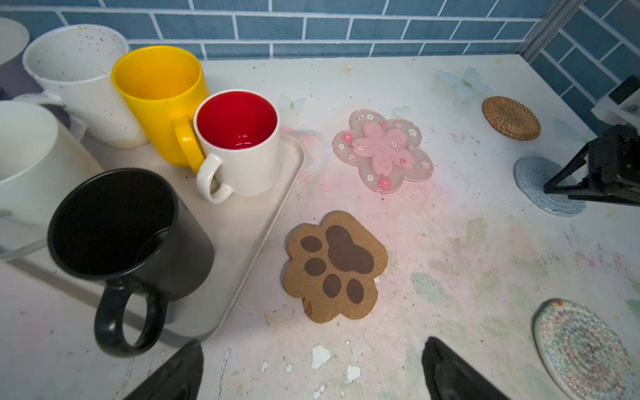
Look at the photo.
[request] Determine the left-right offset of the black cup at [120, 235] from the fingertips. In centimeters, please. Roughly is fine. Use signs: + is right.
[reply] -18
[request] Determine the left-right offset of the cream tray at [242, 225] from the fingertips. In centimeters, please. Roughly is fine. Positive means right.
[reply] -8
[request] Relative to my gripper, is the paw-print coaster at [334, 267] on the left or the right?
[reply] right
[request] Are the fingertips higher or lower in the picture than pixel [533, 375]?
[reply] higher
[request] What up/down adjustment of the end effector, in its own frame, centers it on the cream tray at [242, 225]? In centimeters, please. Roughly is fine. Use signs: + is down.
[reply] 5
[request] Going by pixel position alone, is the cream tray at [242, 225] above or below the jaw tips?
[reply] above
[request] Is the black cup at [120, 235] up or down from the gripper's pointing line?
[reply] down
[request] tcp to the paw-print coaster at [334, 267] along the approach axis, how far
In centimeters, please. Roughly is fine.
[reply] 14
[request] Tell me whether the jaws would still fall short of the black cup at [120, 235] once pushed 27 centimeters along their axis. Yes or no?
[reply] no
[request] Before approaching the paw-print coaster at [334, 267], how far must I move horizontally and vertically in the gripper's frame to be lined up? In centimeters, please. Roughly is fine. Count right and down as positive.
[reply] (2, 8)
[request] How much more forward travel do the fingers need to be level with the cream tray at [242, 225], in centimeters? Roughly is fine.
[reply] 17
